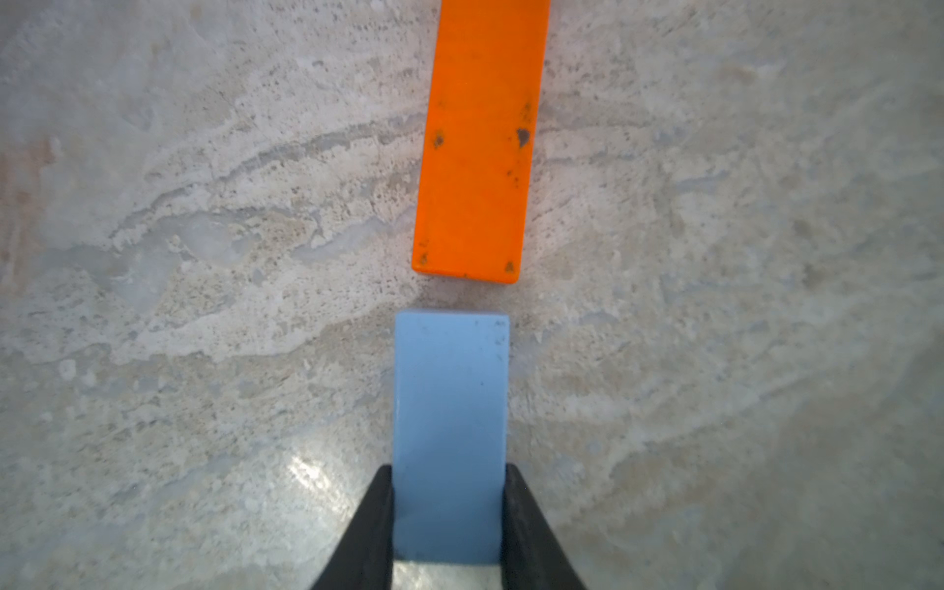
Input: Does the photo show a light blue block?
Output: Yes.
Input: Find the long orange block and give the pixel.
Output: (480, 137)
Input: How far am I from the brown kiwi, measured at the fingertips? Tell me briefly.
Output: I don't see a brown kiwi.
